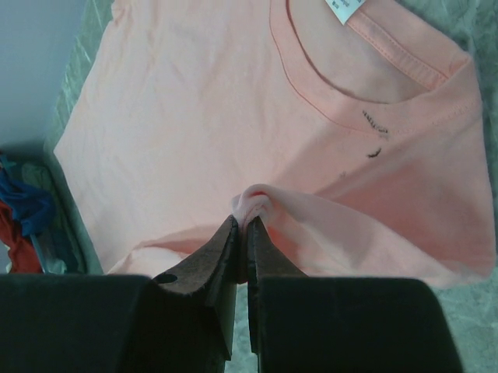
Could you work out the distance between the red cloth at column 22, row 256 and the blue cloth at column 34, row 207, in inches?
4.5 inches
